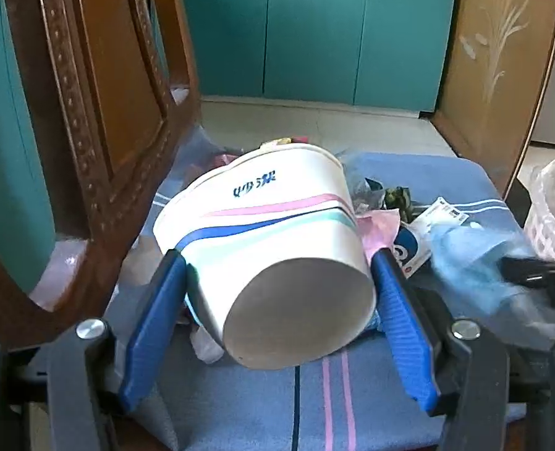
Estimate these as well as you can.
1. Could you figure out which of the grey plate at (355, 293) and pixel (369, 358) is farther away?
No grey plate visible
2. Answer this for the image: pixel (300, 91) closer to the camera than pixel (348, 304)?
No
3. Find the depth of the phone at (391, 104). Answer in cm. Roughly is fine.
Not in the image
